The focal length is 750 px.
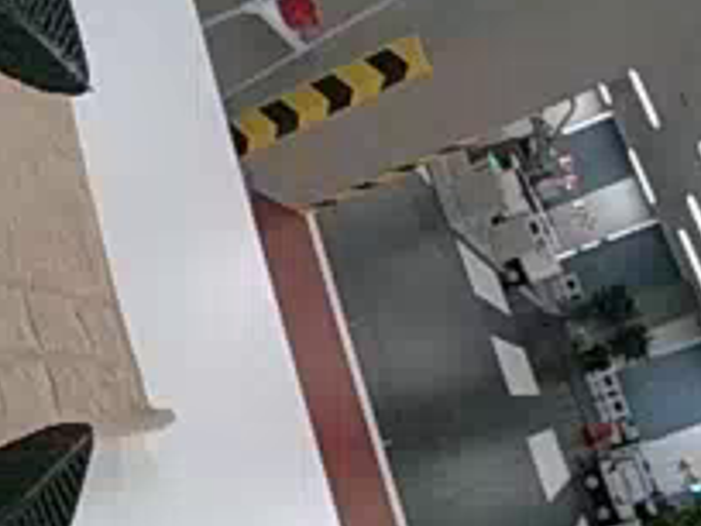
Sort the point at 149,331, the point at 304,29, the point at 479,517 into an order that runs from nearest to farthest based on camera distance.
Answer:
the point at 149,331, the point at 304,29, the point at 479,517

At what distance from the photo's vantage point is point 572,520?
7.331m

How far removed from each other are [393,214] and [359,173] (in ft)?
6.792

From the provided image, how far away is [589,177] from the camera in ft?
43.615

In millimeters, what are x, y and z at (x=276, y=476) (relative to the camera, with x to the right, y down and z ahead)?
(-44, 128, 453)

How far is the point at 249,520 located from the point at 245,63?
217.2 cm

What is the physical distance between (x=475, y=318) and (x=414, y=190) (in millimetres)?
1299

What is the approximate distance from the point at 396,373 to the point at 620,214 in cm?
1056.8

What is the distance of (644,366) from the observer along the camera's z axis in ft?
47.534

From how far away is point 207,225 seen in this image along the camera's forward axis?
1.619ft

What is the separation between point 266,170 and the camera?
8.816 ft

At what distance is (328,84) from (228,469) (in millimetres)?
2017

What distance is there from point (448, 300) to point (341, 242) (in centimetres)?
219.3

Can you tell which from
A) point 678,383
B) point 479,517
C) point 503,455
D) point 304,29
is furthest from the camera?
point 678,383

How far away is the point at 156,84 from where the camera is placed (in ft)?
1.649

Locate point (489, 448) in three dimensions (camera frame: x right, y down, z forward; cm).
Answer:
(95.8, 127.2, 510.0)

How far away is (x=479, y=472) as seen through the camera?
456.1 centimetres

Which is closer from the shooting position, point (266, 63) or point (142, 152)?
point (142, 152)

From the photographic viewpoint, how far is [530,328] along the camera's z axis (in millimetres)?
10447

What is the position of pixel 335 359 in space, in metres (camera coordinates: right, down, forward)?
(-0.059, 0.383, 2.988)

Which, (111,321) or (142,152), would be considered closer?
(111,321)

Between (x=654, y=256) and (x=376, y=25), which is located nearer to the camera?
(x=376, y=25)

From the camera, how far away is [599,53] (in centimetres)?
252.4
